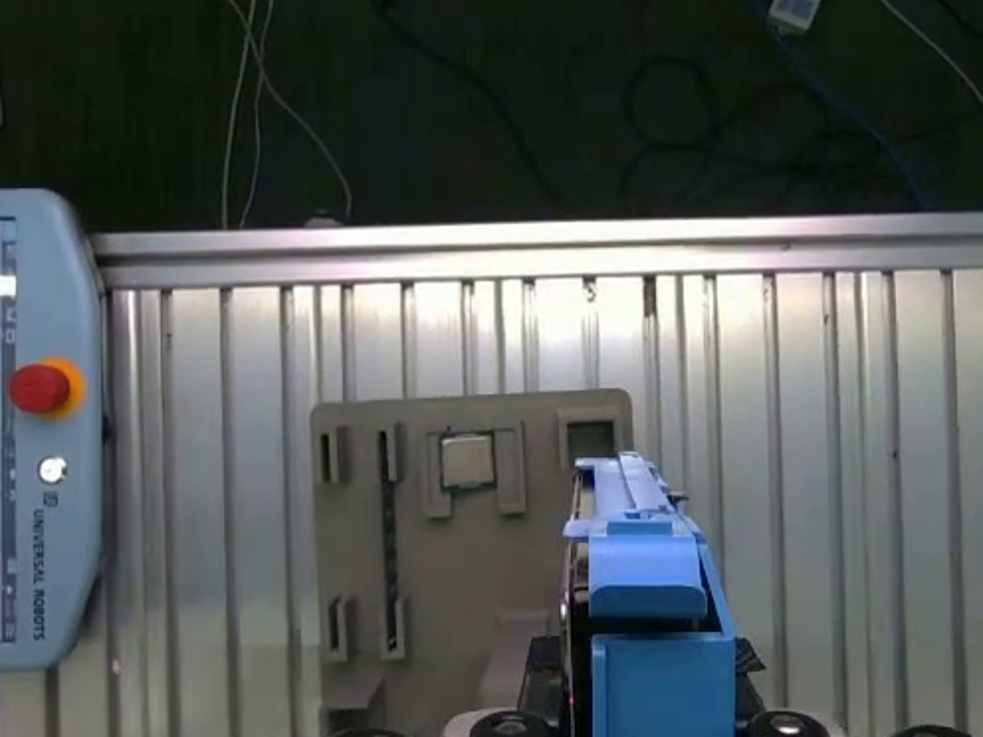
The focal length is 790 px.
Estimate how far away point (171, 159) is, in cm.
135.9
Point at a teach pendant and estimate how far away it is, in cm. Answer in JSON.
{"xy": [16, 422], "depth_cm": 47.9}
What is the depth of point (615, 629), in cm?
11.8
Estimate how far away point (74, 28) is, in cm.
136.4
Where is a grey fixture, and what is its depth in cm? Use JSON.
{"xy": [470, 543], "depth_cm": 50.7}
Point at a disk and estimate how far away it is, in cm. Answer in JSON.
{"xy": [647, 678], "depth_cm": 11.4}
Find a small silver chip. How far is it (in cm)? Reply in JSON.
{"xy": [470, 458], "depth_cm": 50.0}
